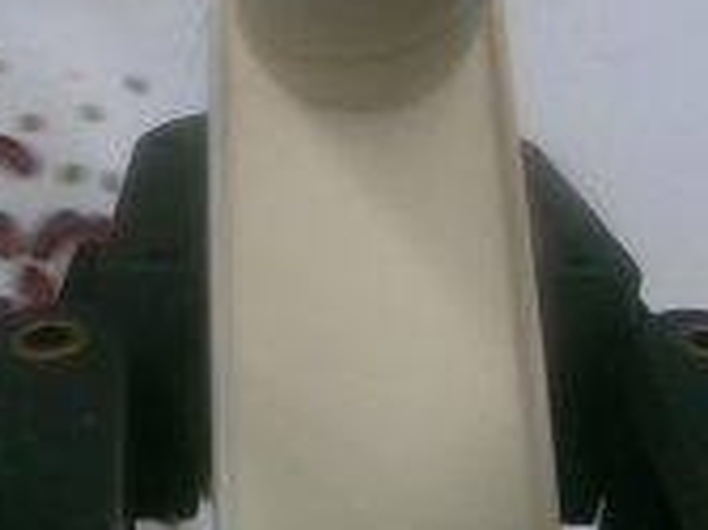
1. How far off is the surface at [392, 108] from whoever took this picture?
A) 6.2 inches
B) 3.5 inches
B
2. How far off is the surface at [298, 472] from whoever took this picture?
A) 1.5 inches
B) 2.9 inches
B
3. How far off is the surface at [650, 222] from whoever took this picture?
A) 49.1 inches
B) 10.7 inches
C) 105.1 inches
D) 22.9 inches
B
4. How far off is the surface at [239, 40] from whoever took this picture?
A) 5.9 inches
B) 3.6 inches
B
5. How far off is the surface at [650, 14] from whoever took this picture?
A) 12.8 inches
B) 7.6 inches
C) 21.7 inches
A
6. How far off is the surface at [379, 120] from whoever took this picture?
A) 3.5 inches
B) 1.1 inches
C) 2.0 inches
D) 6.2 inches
A
